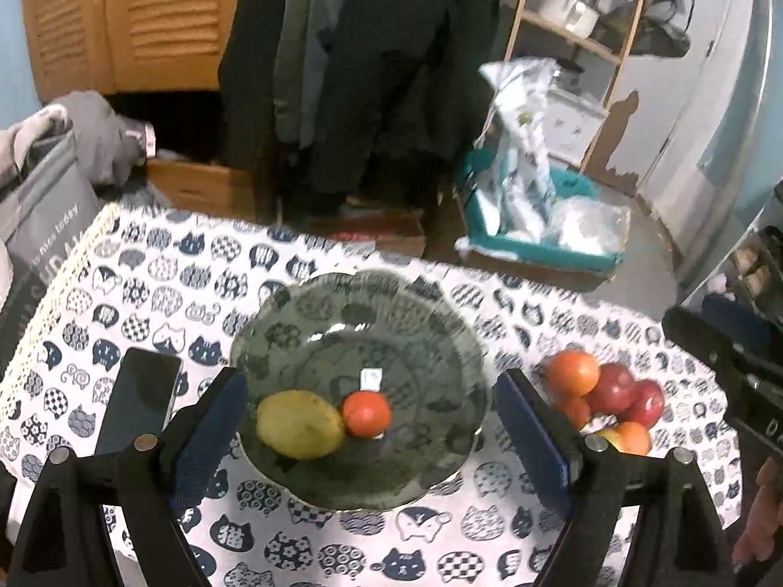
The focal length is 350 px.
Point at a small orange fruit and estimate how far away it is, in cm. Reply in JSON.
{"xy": [367, 414], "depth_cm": 28.6}
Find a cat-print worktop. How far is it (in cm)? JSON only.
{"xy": [406, 565], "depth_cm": 22.5}
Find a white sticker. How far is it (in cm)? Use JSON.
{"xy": [371, 379], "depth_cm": 34.8}
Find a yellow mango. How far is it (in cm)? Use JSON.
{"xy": [300, 423], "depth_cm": 25.9}
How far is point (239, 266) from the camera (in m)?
0.40
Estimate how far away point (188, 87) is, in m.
0.58
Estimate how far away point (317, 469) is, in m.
0.28
